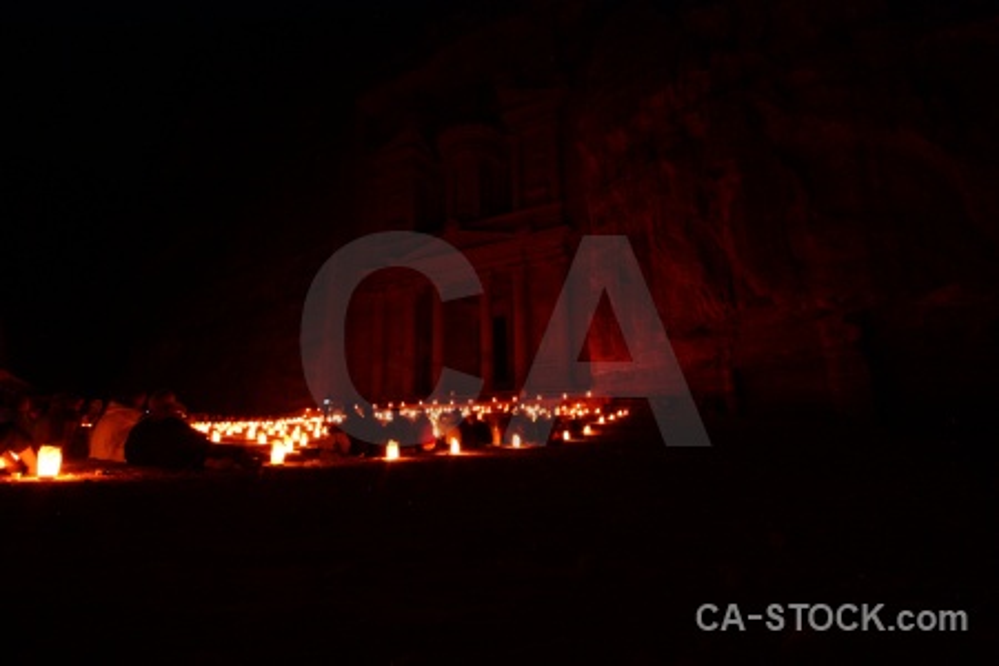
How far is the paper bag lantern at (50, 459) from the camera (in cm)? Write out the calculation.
Edge pixels: (49, 445), (49, 478)
True size ≈ 36.3 cm
Apparent size = 478 - 445 = 33 px
Focal length ≈ 580 px
Depth = focal length · true size / apparent size = 580 · 36.3 / 33 = 638.0 cm
